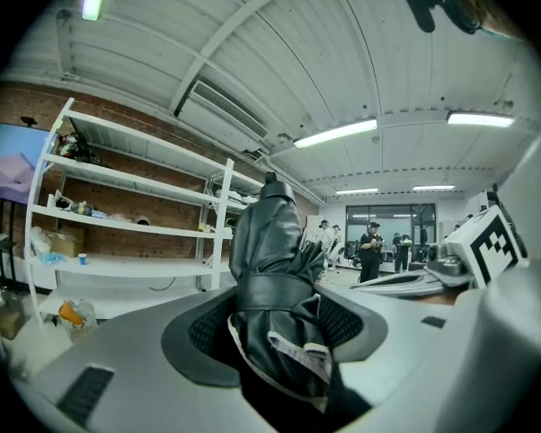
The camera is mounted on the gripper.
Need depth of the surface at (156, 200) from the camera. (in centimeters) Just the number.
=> 150.0
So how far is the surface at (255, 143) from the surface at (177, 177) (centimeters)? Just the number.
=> 133.8
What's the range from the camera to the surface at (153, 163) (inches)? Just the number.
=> 55.9
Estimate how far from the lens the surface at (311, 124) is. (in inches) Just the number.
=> 75.6
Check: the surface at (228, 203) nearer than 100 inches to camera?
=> Yes
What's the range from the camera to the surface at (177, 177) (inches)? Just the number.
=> 67.2
